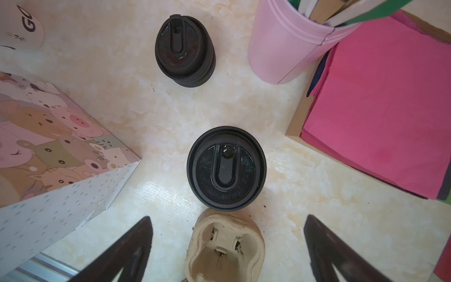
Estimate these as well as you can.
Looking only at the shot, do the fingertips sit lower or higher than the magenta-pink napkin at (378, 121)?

lower

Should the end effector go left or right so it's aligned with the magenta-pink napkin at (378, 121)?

right

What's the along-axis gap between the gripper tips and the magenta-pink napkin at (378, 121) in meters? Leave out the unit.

0.156

